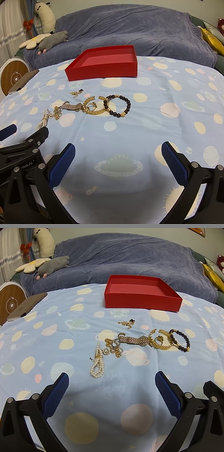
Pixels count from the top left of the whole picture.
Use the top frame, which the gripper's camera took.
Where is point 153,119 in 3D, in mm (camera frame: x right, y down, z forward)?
(84, 16, 204)

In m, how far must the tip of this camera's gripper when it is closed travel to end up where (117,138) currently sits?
0.058

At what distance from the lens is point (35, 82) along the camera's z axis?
410 millimetres

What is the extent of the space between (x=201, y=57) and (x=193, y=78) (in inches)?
30.04

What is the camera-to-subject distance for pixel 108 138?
188 mm

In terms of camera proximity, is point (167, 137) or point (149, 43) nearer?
point (167, 137)

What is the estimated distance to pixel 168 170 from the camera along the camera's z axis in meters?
0.133

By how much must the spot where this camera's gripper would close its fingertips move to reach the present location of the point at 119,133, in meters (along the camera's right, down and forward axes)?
(0.006, 0.004, 0.063)

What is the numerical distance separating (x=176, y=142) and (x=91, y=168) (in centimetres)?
15.7

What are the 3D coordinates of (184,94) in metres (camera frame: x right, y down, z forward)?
(0.201, -0.048, 0.244)

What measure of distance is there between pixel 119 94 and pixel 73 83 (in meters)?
0.166

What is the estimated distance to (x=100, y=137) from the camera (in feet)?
0.624

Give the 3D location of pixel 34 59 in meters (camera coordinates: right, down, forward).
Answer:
(-0.973, -0.649, 0.927)

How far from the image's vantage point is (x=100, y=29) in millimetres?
986

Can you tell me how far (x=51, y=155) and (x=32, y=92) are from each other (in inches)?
12.72

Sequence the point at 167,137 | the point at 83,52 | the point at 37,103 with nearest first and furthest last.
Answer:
1. the point at 167,137
2. the point at 37,103
3. the point at 83,52

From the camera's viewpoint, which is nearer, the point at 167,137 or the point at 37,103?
the point at 167,137

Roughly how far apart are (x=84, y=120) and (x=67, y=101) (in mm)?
89

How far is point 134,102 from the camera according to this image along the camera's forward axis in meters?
0.241

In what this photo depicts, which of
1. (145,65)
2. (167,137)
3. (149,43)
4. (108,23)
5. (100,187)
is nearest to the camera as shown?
(100,187)

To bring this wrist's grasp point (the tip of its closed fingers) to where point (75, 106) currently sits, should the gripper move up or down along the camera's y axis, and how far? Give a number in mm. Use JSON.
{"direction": "up", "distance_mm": 51}

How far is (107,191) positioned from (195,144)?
0.180m

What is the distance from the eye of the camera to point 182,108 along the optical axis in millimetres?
212

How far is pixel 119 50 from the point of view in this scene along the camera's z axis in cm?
45.8

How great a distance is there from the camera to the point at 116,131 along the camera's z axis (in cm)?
19.6

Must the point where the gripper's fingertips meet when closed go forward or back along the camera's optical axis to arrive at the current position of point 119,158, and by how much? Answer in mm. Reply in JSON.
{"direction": "forward", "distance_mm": 31}

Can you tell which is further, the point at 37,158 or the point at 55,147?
the point at 55,147
